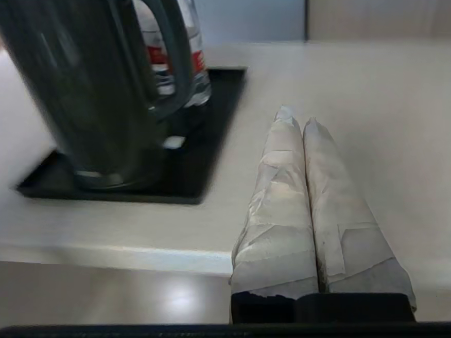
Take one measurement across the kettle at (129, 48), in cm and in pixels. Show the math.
Actual size ≈ 17.6 cm
Edge pixels: (31, 96), (183, 22)
Size in pixels = √((183 − 31)² + (96 − 22)²) = 169 px
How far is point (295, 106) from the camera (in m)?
0.55
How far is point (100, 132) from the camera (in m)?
0.36
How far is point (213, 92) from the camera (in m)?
0.59
